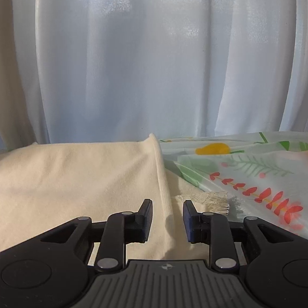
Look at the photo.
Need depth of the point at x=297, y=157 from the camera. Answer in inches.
10.0

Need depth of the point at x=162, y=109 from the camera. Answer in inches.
14.9

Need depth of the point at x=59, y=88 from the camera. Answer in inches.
13.4

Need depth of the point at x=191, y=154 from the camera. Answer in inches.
12.8

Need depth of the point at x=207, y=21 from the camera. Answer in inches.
10.8

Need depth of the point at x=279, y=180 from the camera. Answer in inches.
8.8

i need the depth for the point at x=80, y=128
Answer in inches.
15.6

